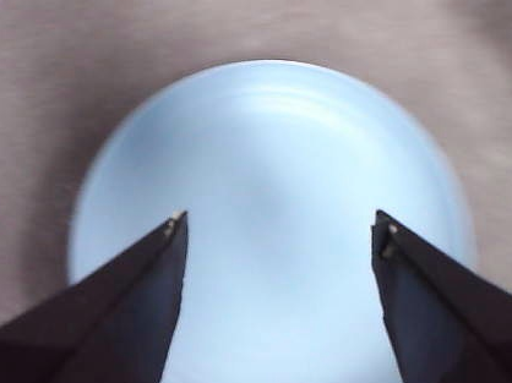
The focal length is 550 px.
In the gripper's forward direction, the gap from the tips to the plate seen at (271, 229) measures 14 cm.
